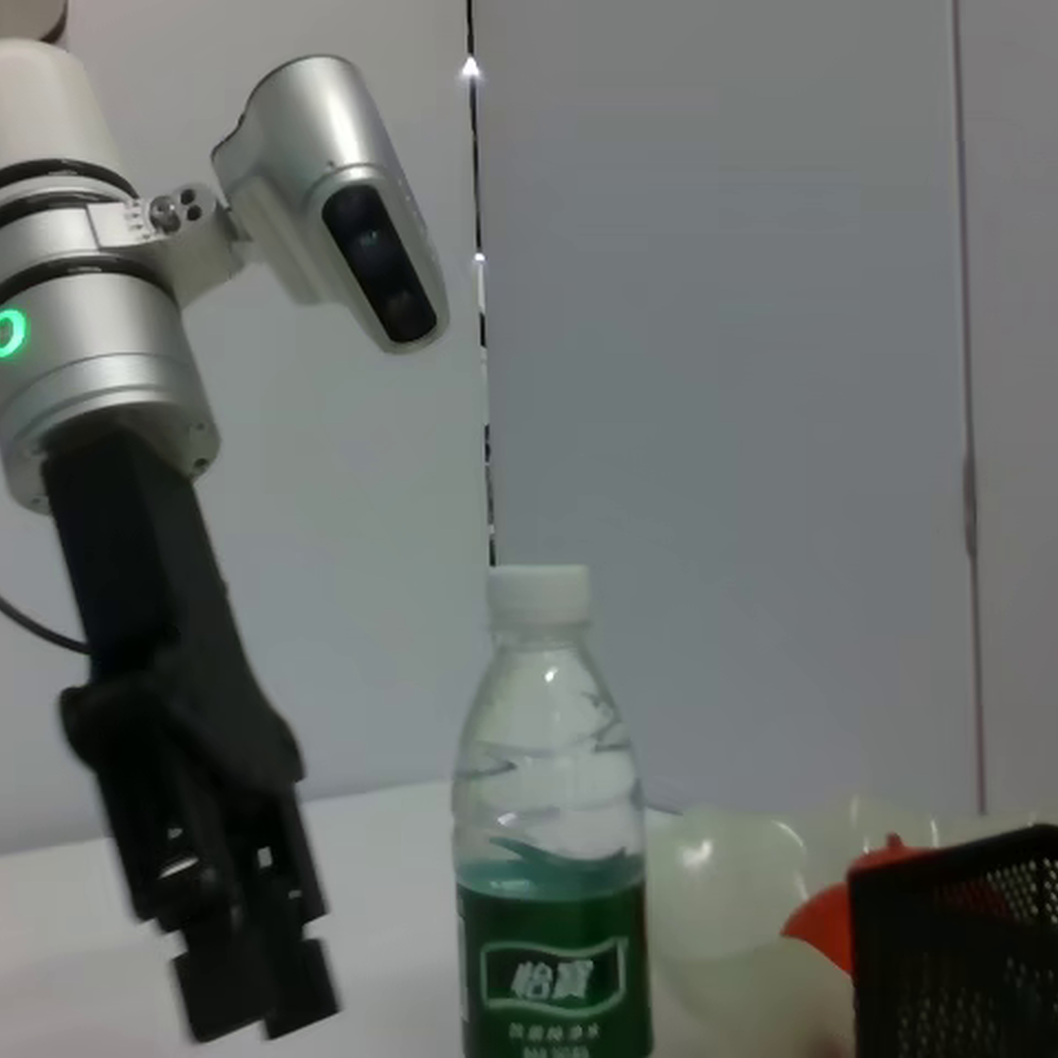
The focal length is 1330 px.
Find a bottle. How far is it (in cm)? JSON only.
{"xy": [552, 882], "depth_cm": 38.8}
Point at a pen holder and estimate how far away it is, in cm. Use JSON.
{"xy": [1010, 948], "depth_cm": 27.1}
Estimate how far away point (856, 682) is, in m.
0.709
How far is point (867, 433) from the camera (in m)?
0.693
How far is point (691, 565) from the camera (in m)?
0.810
